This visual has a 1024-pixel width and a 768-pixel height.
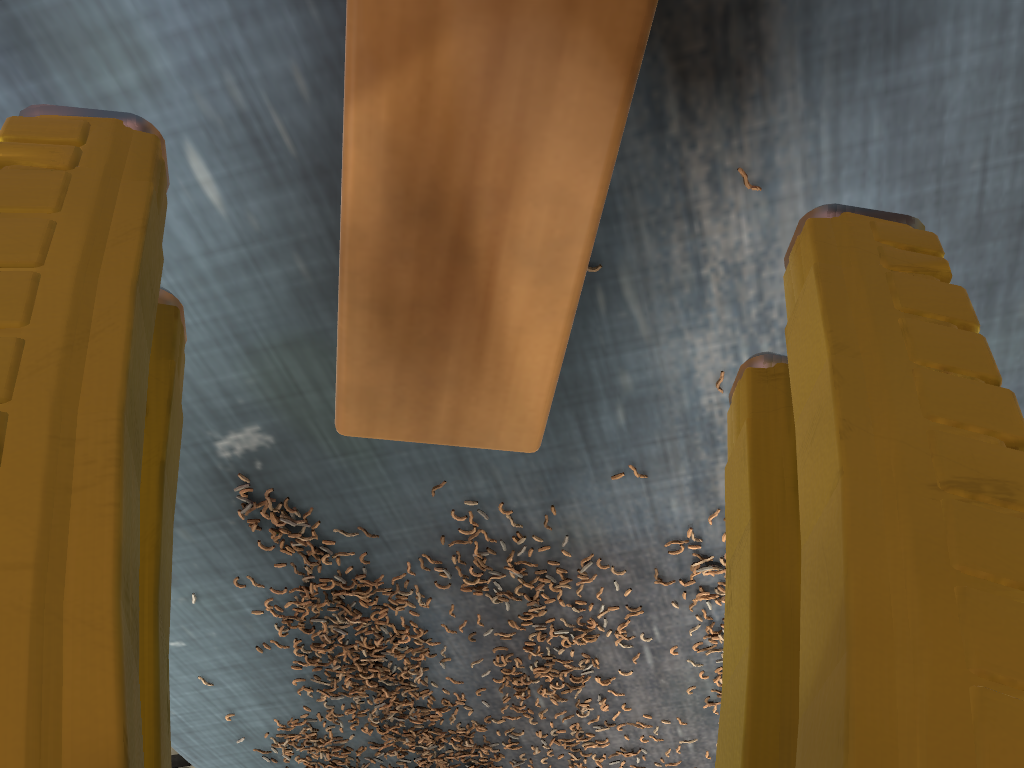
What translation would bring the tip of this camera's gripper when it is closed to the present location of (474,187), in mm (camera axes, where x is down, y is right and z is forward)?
(-23, -2, 29)

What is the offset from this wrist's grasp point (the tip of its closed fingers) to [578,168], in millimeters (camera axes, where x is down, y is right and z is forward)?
(-26, 18, 27)

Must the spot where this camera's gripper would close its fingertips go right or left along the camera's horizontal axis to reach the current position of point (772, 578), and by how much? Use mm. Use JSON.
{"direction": "right", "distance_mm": 40}

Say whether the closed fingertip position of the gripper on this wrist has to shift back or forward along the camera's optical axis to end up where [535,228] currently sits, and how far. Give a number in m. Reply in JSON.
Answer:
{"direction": "forward", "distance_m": 0.036}

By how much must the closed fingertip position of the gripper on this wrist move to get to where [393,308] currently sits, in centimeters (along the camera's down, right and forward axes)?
(-0.1, -2.1, 5.0)

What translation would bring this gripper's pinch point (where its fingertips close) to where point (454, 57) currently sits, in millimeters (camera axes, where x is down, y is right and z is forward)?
(-42, -5, 11)

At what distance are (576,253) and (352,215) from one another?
47 mm

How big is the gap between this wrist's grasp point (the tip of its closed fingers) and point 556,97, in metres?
0.043

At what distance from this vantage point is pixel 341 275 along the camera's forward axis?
19.1 cm

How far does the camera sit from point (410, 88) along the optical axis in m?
0.161

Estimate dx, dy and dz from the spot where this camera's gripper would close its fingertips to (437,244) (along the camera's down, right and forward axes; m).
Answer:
(-0.013, -0.010, 0.038)

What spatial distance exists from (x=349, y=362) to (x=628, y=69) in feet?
0.299

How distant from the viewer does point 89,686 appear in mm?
63

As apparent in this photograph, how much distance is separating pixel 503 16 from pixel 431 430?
104 mm

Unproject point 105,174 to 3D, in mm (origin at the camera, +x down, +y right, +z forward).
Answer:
(-27, -52, 114)

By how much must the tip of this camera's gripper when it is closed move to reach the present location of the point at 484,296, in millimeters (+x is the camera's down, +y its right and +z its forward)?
(-3, -1, 48)

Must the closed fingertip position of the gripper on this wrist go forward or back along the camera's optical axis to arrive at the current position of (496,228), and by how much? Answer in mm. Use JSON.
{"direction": "forward", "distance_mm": 36}

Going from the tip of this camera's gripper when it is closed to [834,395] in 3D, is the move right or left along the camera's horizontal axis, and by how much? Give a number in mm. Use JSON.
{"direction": "right", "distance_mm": 43}

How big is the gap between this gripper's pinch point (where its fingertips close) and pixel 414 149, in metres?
0.040

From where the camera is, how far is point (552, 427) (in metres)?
0.281
